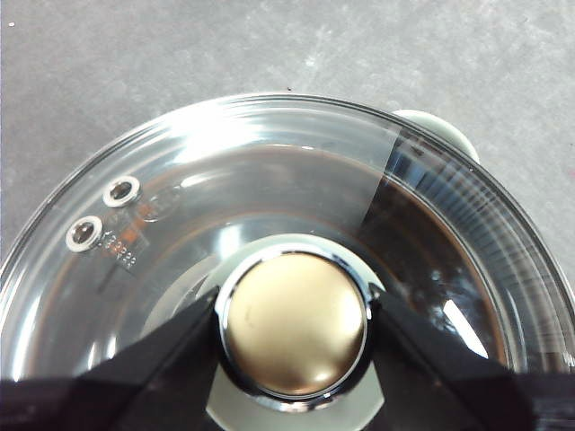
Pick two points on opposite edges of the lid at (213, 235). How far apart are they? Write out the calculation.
Actual size ≈ 22.0 cm
Endpoints: (19, 239), (534, 231)
Size in the image = √((534 − 19)² + (239 − 231)²) = 515 px
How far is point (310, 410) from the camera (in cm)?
10.6
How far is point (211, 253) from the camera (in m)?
0.20
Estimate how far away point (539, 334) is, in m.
0.17
